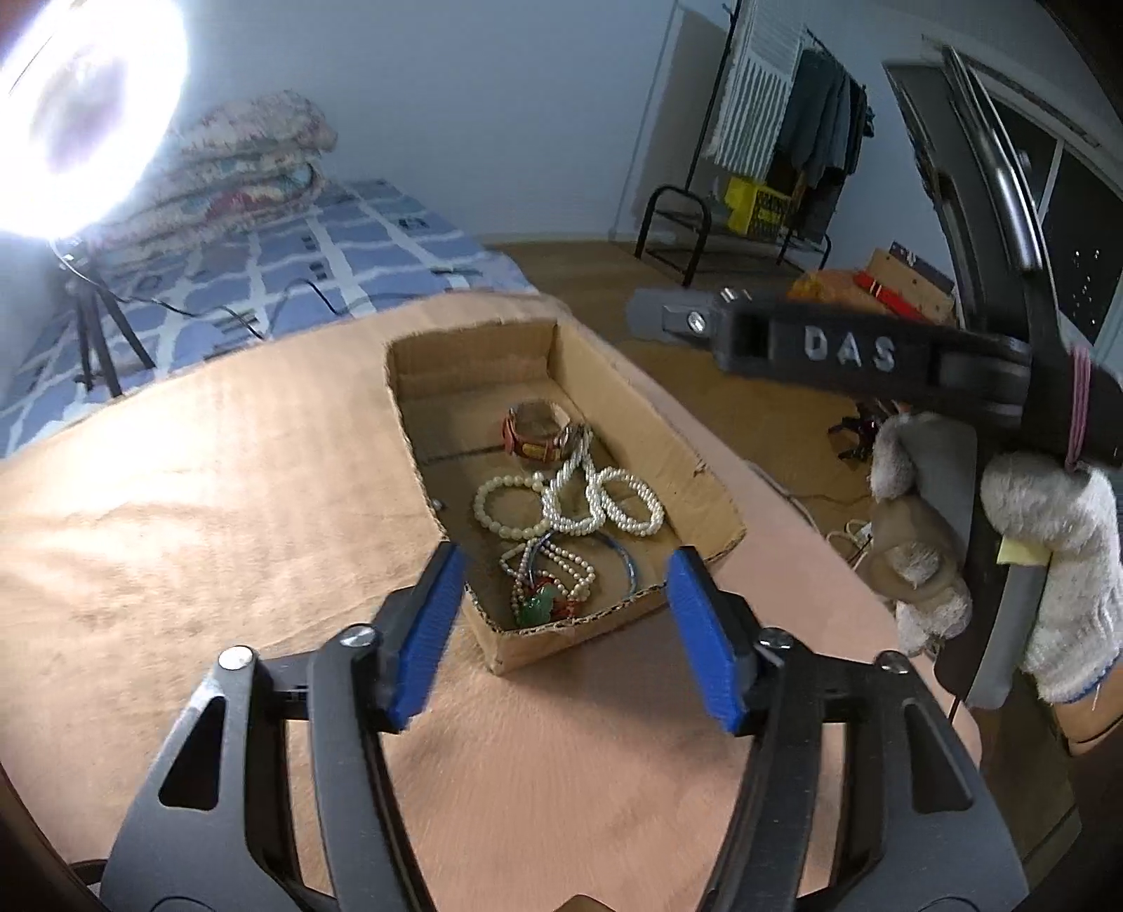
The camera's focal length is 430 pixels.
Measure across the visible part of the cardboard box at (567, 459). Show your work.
Real size ≈ 17.5 cm
Edges: (434, 513), (664, 421)
Apparent size = √((664 - 434)² + (513 - 421)²) = 248 px
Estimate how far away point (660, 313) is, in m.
0.138
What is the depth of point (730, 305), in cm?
9.4
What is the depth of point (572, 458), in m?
0.330
